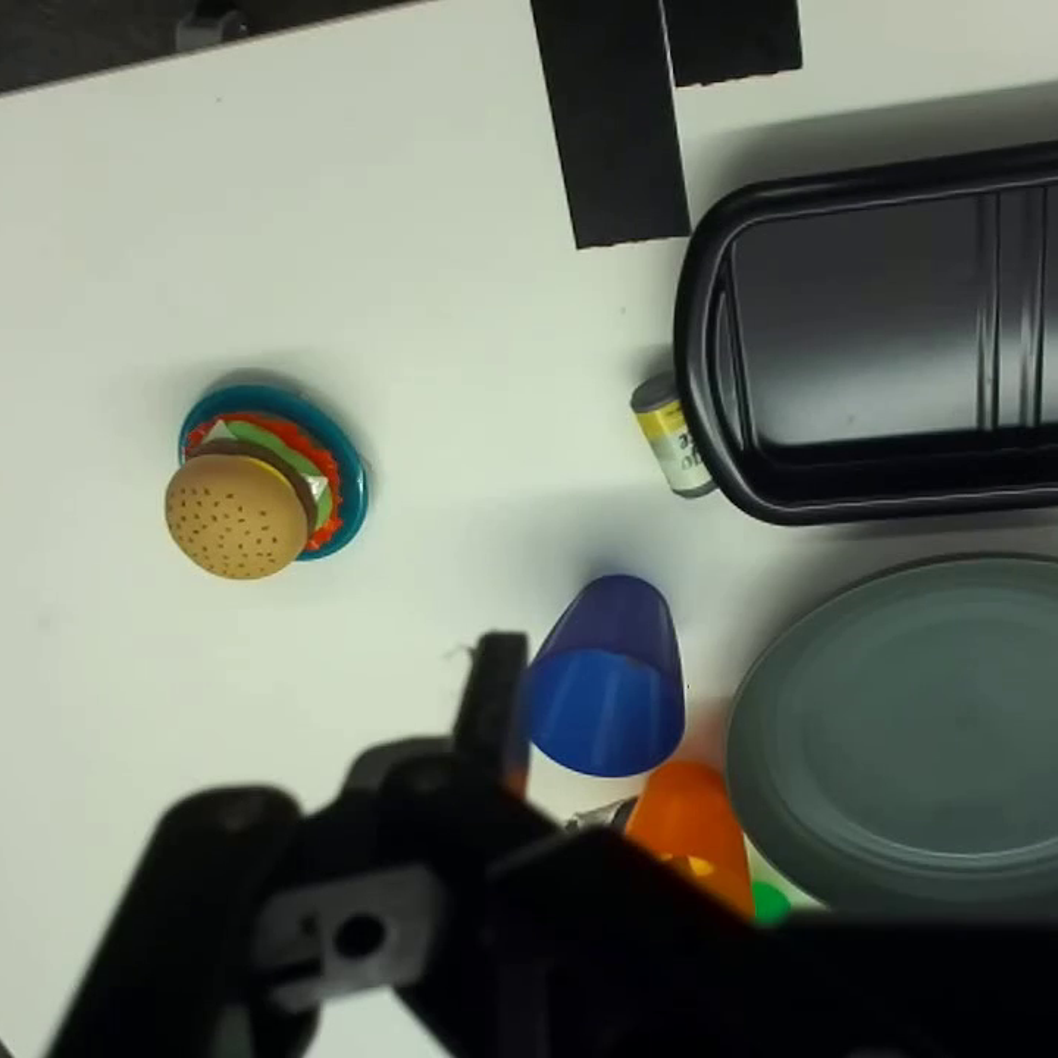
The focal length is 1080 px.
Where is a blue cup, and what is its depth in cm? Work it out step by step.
Pixel: (606, 700)
Edge pixels: (592, 582), (614, 776)
Apparent size = √((614 - 592)² + (776 - 582)²) = 195 px
Actual size ≈ 9.5 cm
Depth = focal length × actual size / apparent size = 1080 × 9.5 / 195 = 52.6 cm
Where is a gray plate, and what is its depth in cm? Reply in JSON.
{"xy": [932, 803], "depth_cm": 59.3}
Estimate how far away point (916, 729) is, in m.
0.57
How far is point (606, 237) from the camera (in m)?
0.47
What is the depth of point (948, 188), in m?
0.41
